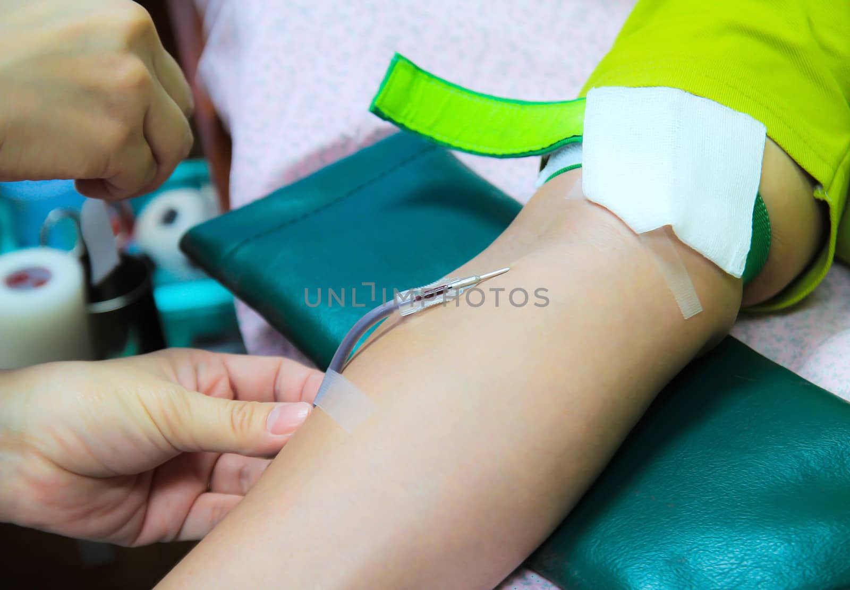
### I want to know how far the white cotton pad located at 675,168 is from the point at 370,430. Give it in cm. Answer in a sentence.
That's roughly 16.6 cm.

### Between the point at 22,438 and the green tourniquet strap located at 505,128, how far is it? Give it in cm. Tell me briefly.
Roughly 26.9 cm in a straight line.

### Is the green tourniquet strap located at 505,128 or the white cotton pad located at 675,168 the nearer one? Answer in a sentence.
I'd say the white cotton pad.

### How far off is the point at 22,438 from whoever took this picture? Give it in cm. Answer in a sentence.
It's about 41.7 cm away.

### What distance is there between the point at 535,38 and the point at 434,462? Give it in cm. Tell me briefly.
~37.8 cm

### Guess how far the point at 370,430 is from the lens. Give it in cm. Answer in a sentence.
Its depth is about 36.0 cm.

